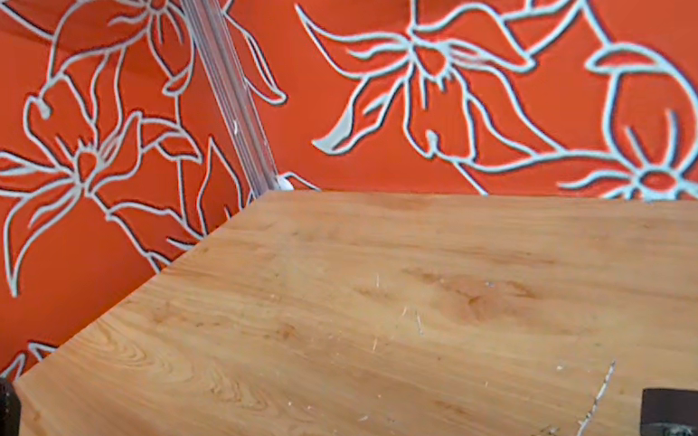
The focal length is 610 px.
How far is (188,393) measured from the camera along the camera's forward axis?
51.4 cm

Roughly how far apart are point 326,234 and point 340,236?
1.9 centimetres

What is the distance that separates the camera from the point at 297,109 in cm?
84.1

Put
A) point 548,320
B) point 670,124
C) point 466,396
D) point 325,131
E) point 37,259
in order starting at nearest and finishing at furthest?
point 466,396 < point 548,320 < point 670,124 < point 37,259 < point 325,131

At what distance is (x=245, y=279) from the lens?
2.220ft

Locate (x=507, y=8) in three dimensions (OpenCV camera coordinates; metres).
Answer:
(0.128, -0.169, 0.615)

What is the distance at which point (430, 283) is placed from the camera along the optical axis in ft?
1.842

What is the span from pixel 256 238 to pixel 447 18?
30.8 cm

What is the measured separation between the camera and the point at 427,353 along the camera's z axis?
1.559 feet

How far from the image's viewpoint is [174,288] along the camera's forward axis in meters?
0.716

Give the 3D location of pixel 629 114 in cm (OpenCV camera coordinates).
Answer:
(21.8, -7.5, 59.1)

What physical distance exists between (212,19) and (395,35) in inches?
11.35

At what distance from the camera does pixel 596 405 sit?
392 mm

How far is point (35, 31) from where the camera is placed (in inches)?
27.41

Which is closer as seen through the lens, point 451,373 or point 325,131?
point 451,373

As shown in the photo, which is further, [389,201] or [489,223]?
[389,201]

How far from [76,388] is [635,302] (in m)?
0.490
